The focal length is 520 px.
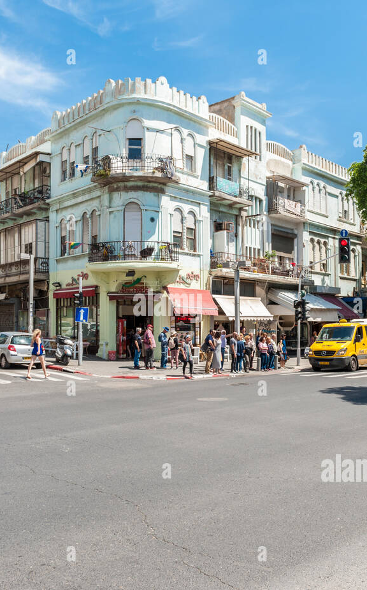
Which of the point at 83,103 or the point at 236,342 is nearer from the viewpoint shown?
the point at 236,342

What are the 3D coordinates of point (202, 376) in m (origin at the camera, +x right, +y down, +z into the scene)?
(0.82, 3.49, 22.10)

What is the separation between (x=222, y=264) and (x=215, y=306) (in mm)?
2549

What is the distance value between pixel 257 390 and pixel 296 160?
2751 centimetres

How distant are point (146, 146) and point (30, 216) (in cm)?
1166

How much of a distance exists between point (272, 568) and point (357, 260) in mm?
45084

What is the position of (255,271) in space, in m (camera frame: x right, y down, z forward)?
(4.51, -1.47, 33.03)

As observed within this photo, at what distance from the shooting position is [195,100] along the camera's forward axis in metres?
30.5

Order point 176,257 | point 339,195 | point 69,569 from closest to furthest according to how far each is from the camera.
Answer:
point 69,569
point 176,257
point 339,195

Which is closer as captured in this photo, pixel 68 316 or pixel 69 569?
pixel 69 569

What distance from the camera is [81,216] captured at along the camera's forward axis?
30214 millimetres

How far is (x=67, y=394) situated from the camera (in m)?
15.2

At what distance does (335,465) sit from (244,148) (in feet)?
90.9

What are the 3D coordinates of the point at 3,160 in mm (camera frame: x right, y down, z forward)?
(-13162, -9760, 38653)

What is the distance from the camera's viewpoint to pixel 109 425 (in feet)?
32.5

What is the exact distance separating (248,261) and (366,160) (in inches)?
485

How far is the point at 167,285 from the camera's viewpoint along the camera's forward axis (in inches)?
1091

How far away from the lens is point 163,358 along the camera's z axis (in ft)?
78.4

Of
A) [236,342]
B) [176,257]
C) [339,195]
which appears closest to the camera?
[236,342]

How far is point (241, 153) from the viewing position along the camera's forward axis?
32661 mm

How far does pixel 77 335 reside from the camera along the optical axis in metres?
29.5

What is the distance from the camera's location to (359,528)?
496 cm

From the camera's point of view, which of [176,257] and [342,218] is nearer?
[176,257]
